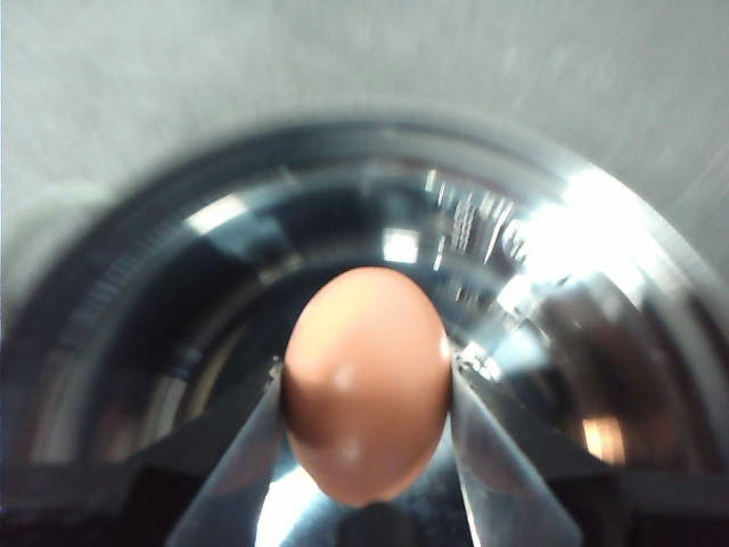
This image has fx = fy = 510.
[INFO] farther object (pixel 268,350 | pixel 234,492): Pixel 268,350.
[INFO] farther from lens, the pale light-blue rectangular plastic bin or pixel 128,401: No pale light-blue rectangular plastic bin in this image.
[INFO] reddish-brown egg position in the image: 367,383
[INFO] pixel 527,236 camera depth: 0.168 metres.
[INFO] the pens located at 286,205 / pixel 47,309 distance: Not in frame.
